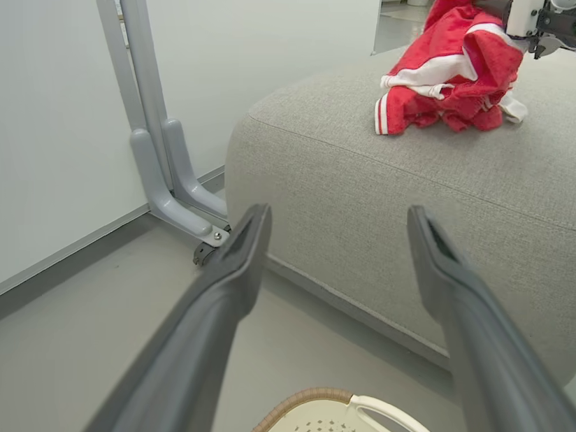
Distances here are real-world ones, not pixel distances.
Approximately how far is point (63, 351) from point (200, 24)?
2.033 feet

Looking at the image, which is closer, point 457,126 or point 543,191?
point 543,191

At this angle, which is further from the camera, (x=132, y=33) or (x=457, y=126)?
(x=132, y=33)

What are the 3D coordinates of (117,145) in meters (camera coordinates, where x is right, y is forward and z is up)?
(-0.303, 0.644, 0.128)

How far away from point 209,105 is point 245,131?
310mm

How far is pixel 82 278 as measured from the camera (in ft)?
2.244

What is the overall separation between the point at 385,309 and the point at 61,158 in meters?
0.552

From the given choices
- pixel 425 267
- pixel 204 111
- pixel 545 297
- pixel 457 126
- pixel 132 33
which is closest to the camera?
pixel 425 267

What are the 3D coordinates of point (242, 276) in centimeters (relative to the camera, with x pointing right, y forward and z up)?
(-1.0, 8.4, -1.4)

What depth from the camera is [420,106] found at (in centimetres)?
39.0

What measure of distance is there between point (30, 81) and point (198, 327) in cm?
59.2

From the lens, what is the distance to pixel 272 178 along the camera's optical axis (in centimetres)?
48.1

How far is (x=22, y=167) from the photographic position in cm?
54.0

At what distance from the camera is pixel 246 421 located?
482 millimetres

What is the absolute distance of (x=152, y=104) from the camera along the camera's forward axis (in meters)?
0.668

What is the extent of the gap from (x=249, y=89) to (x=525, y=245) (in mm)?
716

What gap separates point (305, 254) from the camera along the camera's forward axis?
504 millimetres

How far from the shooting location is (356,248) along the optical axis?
1.418 ft

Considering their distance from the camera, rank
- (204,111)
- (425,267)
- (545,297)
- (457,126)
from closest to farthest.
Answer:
(425,267) → (545,297) → (457,126) → (204,111)

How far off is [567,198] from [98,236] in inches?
29.06

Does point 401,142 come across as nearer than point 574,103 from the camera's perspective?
Yes

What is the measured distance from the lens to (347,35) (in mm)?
1124

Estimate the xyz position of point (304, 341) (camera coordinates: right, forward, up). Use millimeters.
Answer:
(30, 573, -206)
